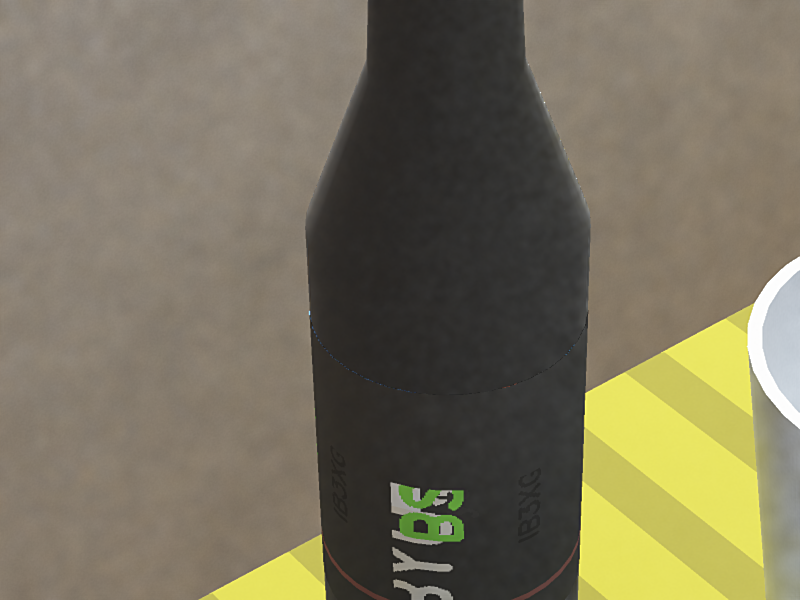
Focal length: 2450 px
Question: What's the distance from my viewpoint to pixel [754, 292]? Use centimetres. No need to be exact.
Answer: 118

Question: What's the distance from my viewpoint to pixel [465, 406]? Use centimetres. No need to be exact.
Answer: 51

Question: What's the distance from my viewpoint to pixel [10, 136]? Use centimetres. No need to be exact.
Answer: 85

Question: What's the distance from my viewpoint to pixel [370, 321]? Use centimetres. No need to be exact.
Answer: 50

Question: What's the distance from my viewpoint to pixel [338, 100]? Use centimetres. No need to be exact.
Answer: 94

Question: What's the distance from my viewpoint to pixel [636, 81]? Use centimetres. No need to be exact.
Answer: 104

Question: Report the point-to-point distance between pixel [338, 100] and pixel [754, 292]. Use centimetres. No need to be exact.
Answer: 32

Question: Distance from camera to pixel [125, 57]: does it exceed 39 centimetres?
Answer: Yes

